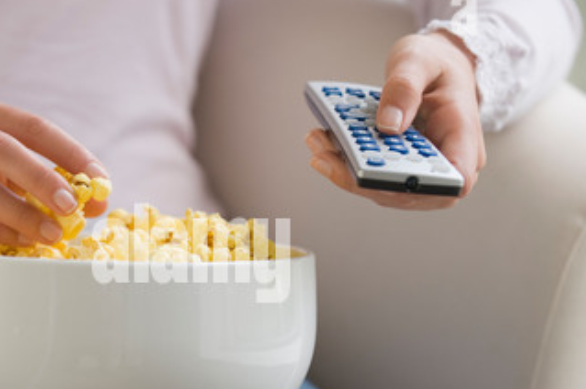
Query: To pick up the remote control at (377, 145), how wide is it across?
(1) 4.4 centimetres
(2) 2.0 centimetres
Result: (1)
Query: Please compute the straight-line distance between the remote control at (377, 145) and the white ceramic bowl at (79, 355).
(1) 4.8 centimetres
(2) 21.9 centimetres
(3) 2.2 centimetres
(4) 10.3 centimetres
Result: (2)
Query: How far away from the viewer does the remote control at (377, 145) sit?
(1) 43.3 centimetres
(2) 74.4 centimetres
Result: (2)
